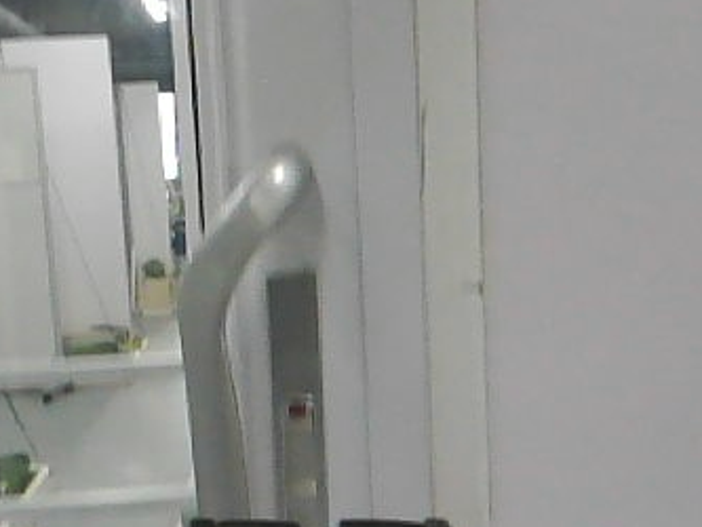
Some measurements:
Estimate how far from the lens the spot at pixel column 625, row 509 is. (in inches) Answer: approx. 21.2 inches
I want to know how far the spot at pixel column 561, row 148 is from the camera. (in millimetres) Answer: approx. 514 millimetres
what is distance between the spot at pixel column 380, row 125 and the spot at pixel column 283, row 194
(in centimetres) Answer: approx. 5.9 centimetres
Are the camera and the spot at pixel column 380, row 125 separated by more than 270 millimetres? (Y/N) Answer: Y
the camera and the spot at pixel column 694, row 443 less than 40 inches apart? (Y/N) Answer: Y
